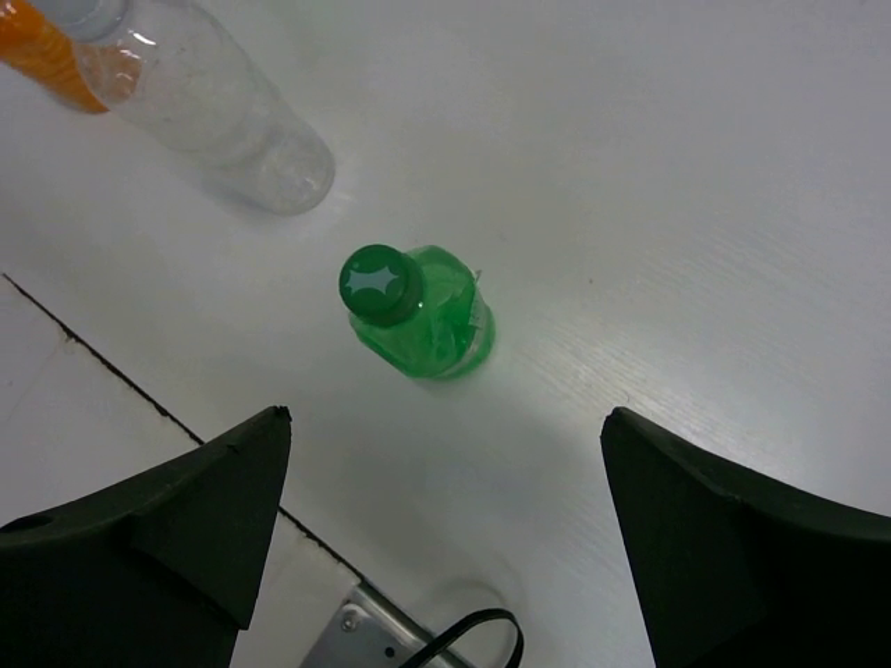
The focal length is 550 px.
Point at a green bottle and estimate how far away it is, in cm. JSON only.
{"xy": [422, 313], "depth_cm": 22.2}
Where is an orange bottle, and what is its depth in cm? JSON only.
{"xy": [35, 48], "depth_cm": 36.5}
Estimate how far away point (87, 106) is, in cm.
42.1
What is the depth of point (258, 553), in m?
0.125
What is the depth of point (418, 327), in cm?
22.6
